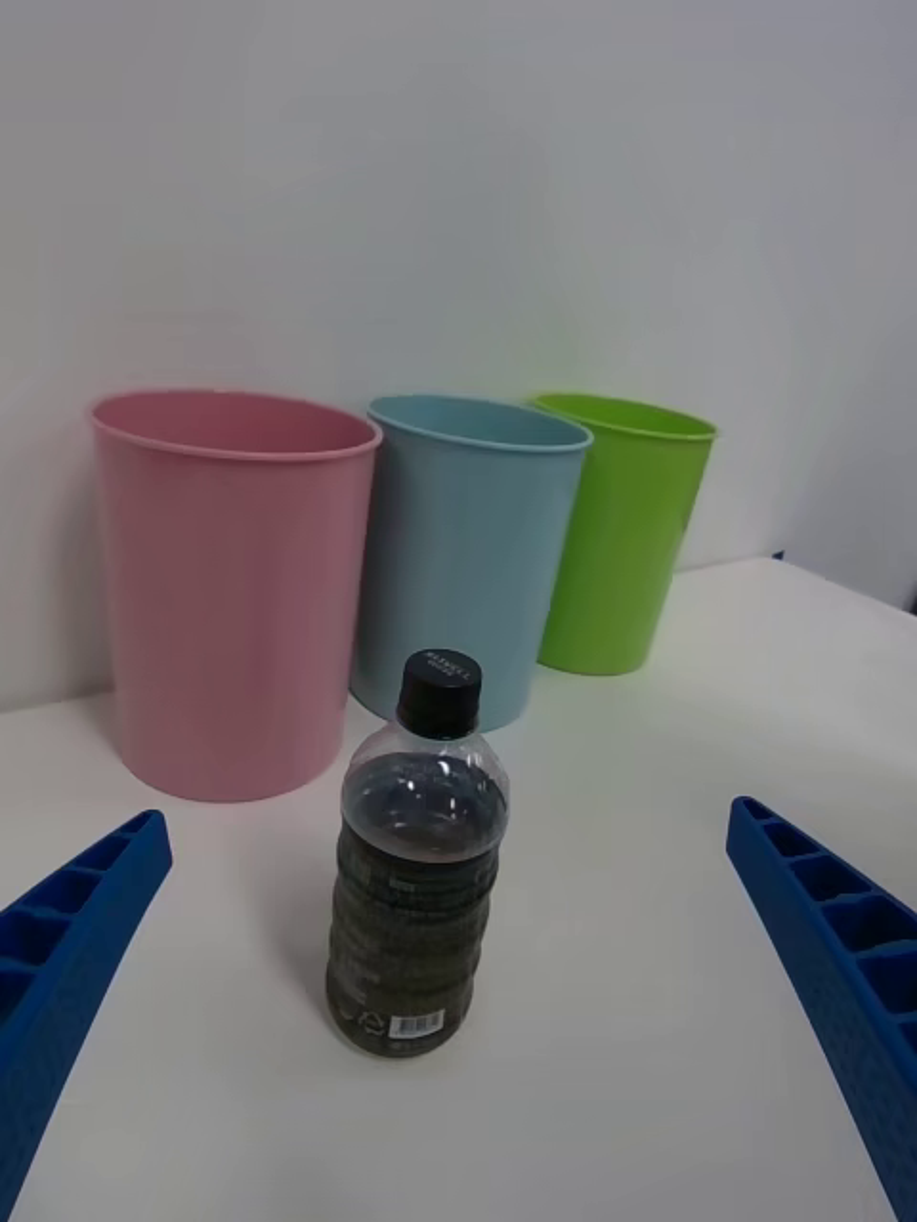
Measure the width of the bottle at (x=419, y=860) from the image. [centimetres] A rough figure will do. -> 6 centimetres
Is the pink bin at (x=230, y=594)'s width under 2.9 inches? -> nope
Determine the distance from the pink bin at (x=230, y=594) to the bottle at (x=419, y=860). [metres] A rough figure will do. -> 0.20 metres
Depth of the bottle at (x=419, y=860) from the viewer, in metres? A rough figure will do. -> 0.28 metres
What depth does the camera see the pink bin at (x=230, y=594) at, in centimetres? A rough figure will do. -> 41 centimetres
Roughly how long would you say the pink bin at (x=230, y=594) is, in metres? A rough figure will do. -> 0.27 metres
